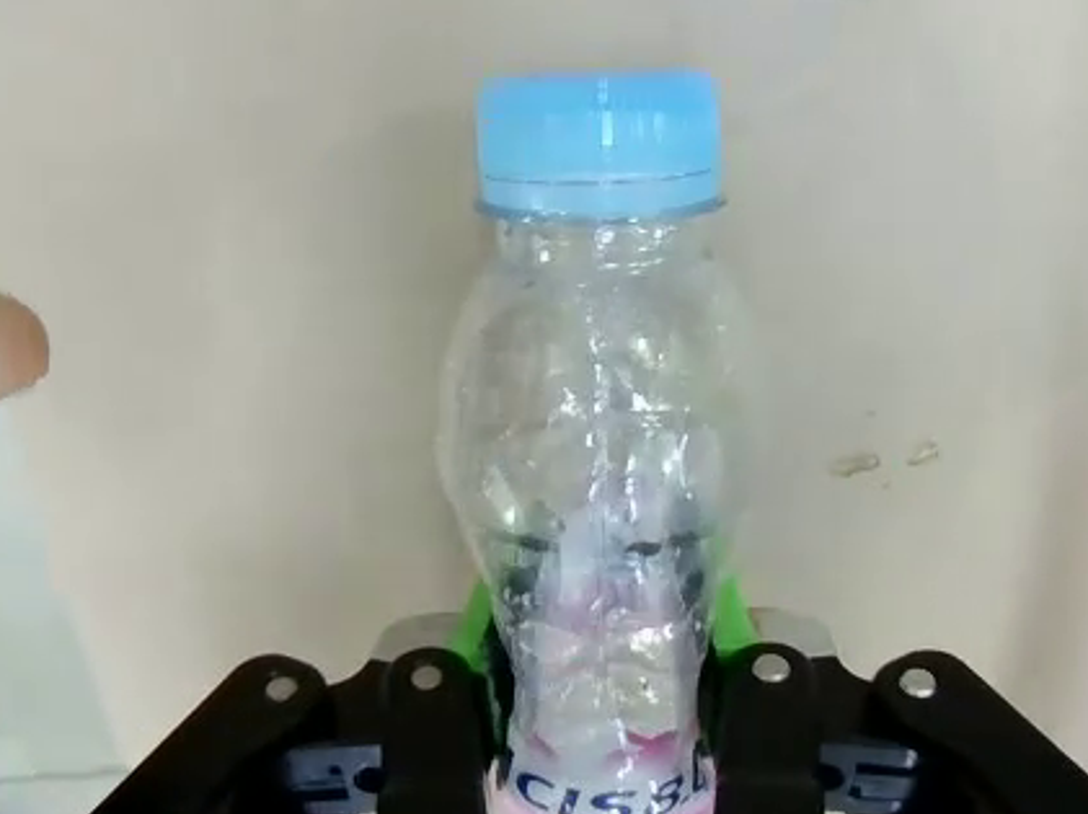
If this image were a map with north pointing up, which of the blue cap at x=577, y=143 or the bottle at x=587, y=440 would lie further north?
the blue cap

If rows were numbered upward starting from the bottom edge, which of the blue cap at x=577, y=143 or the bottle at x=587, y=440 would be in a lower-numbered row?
the bottle

